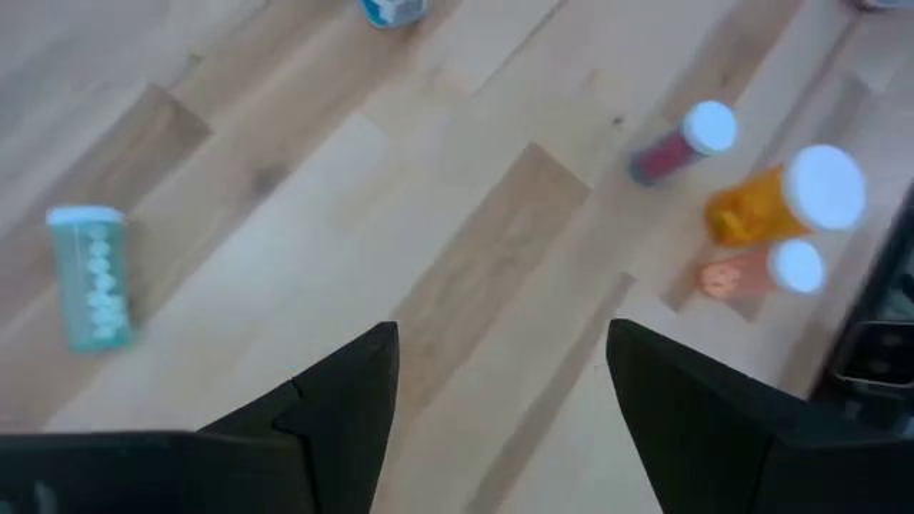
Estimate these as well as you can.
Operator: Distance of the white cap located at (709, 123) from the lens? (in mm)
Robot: ~228mm
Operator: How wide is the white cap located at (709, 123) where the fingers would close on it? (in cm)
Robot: ~2.9cm
